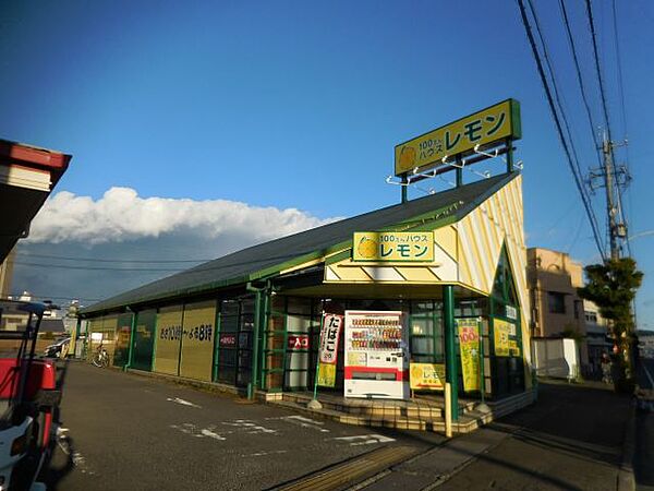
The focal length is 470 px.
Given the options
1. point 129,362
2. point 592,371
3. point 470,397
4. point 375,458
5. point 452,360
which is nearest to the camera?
point 375,458

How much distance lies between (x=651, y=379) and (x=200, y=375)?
30.0 meters

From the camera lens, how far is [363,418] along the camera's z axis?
30.9 ft

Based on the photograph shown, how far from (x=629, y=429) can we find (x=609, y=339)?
13.4 meters

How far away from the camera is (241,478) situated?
5.70 meters

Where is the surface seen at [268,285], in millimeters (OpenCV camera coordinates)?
(-1510, 1030, 12180)

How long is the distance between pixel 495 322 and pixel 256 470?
8.32m

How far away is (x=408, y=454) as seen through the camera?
7270 mm

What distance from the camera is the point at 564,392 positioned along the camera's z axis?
18.8 m

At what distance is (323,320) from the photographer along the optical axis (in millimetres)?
11305

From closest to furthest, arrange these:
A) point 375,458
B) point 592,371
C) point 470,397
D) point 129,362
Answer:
1. point 375,458
2. point 470,397
3. point 129,362
4. point 592,371

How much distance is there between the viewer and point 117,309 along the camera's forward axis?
77.4ft

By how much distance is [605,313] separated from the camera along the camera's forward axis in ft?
67.5

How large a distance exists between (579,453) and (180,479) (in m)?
6.44

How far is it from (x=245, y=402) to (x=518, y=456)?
21.3 ft

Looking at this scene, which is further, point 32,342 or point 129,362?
point 129,362

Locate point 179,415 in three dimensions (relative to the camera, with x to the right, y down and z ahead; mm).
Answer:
(-3015, 3460, 9602)

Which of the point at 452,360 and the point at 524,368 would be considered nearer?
the point at 452,360

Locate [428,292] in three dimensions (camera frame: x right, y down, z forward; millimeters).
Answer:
(2634, 1225, 12156)

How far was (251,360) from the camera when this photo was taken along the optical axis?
1255cm

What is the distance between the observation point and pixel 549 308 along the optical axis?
127 ft

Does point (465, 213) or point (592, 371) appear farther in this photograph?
point (592, 371)

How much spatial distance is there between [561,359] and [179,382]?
20.8 meters
